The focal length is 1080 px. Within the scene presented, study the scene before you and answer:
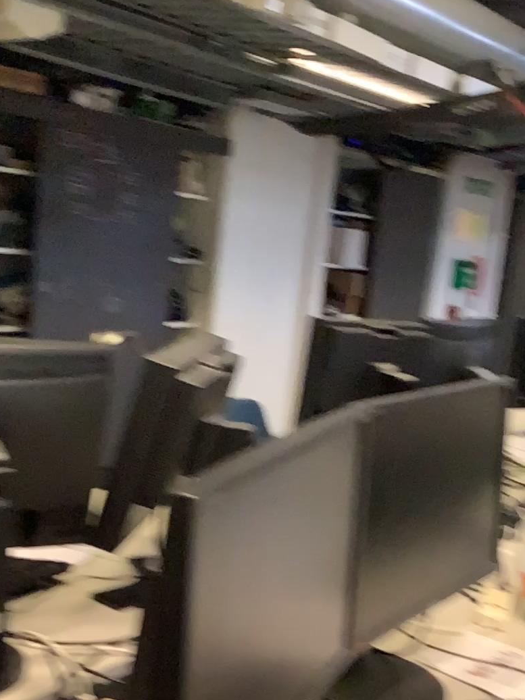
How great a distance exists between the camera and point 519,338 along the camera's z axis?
157 inches

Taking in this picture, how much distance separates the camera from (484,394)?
187 centimetres

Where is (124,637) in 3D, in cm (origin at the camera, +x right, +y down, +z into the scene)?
(-24, 49, 183)

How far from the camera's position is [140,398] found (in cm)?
187

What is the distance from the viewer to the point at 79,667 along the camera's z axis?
171 cm

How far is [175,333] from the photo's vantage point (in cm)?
211

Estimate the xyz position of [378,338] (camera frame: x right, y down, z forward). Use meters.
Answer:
(0.32, -0.03, 3.01)

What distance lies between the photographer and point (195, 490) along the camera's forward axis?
1003mm

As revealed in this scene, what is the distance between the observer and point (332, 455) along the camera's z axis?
1.33m

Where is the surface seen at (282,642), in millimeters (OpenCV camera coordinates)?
(23, 349, 1273)

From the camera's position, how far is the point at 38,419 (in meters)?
1.76

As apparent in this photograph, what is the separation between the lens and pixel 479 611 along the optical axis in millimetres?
2192
